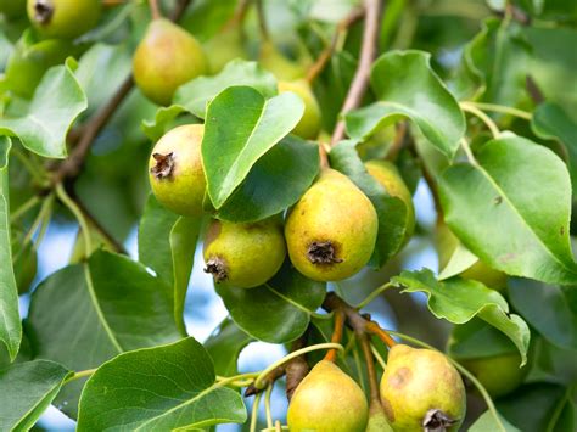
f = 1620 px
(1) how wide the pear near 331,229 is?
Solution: 4 centimetres or so.
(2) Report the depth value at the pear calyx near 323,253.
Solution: Close to 72 centimetres.
